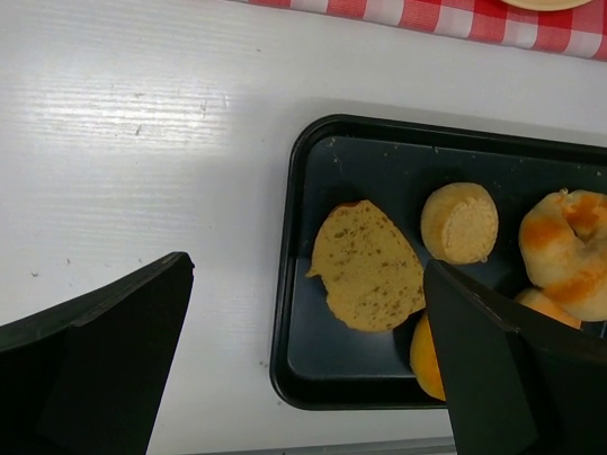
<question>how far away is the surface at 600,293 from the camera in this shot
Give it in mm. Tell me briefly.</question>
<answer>332 millimeters, roughly.</answer>
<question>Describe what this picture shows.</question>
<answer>A black gripper is held over a white table, where a dark tray holds several bread-like items near a red and white checkered cloth.</answer>
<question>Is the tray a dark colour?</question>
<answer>Yes, the tray is dark.</answer>
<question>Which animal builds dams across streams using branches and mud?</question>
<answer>Beavers build dams out of branches and mud.</answer>
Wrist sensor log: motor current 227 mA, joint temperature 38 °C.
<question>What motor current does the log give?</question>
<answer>The log gives a motor current of 227 mA.</answer>
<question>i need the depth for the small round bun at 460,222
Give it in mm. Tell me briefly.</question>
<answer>Looks like 335 millimeters.</answer>
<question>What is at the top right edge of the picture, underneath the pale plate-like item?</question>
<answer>It is a red and white checkered cloth.</answer>
